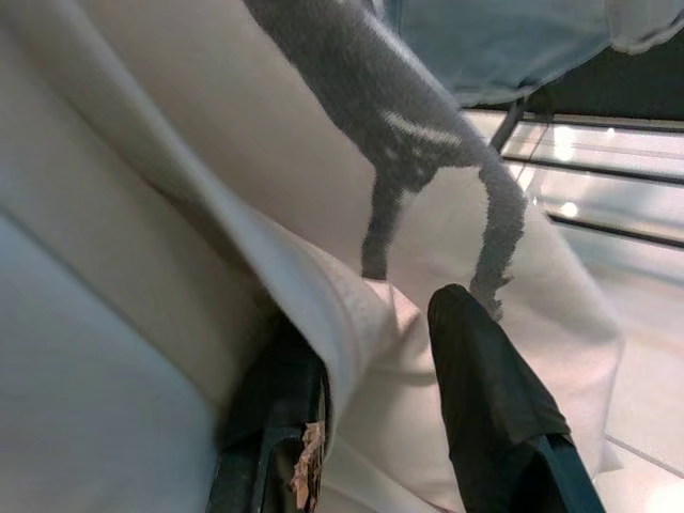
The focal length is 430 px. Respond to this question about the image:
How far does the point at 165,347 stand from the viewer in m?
0.067

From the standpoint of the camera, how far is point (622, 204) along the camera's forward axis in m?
0.815

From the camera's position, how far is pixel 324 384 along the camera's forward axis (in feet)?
0.244

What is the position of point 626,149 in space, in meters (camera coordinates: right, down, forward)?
(0.562, -0.205, 0.856)

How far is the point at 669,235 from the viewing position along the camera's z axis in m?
0.762

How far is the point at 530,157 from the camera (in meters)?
0.938

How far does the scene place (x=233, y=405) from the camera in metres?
0.072

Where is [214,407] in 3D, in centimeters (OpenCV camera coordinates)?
(-2.0, 2.5, 7.0)

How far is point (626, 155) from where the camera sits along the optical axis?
2.790 ft

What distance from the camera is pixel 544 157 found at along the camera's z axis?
0.925 m

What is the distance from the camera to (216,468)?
0.216 ft
